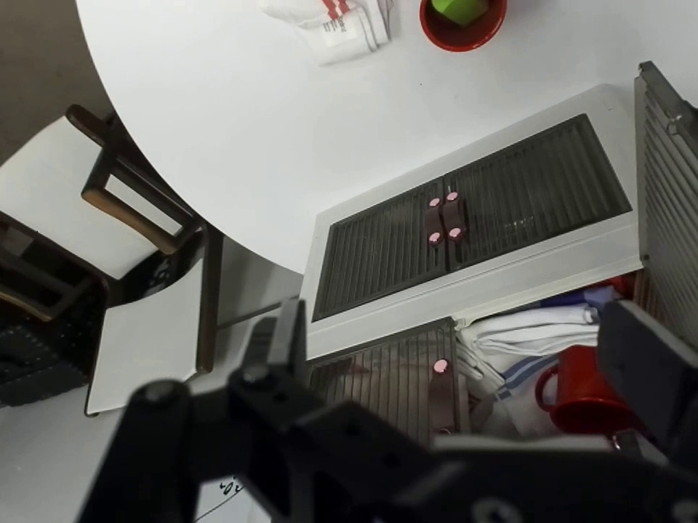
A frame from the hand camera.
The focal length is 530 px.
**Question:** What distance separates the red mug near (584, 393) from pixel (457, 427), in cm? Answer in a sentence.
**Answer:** It comes to 13 centimetres.

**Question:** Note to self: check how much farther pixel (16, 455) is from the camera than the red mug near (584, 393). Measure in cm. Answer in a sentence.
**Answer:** That's about 123 centimetres.

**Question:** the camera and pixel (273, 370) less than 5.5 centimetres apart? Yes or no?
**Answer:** no

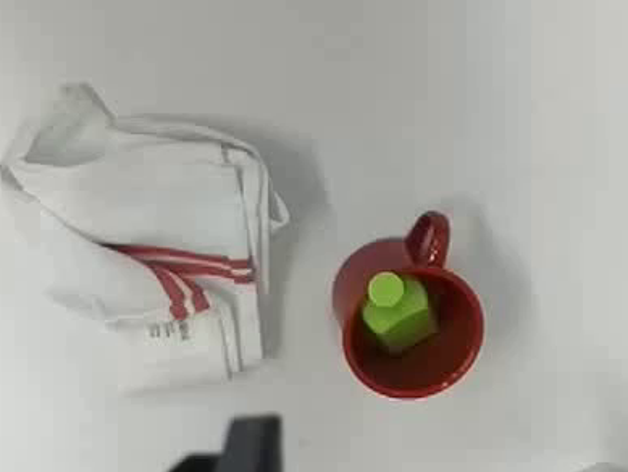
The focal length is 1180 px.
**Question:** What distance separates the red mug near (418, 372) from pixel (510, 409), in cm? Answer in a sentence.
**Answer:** It comes to 13 centimetres.

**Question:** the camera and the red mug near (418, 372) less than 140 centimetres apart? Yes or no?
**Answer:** yes

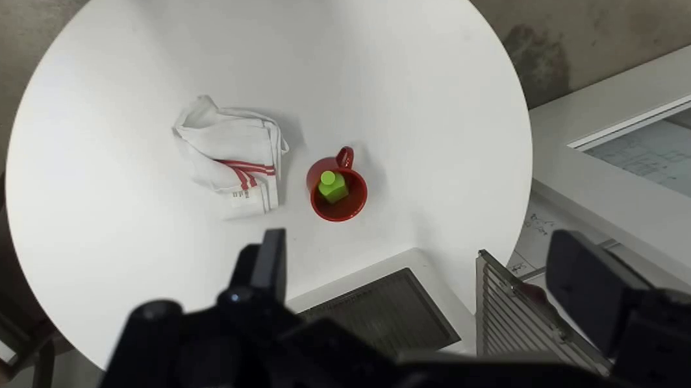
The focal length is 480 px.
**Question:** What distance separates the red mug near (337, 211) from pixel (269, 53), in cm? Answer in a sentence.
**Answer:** It comes to 28 centimetres.

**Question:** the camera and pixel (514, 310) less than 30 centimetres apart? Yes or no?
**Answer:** no

